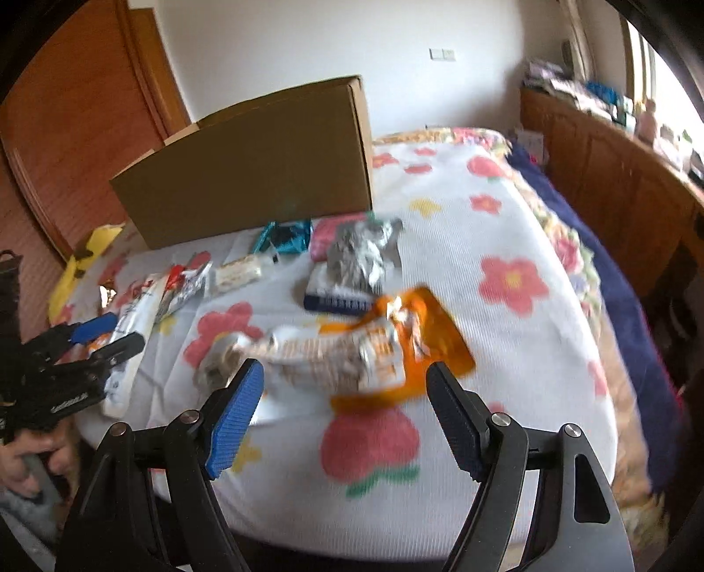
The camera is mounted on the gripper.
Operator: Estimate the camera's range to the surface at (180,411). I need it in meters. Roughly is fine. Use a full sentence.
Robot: Relative to the camera, the surface at (180,411) sits at a depth of 0.14 m.
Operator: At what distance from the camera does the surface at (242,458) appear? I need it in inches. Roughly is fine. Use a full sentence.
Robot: Relative to the camera, the surface at (242,458) sits at a depth of 5 in.
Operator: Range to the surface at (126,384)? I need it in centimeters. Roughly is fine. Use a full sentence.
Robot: The depth of the surface at (126,384) is 15 cm.
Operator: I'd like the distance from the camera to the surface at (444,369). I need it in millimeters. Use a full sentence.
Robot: Measured from the camera, the surface at (444,369) is 101 mm away.
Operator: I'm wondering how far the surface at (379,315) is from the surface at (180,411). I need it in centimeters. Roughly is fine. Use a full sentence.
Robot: The surface at (180,411) and the surface at (379,315) sit about 15 cm from each other.
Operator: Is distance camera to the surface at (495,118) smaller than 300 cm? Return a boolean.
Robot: true
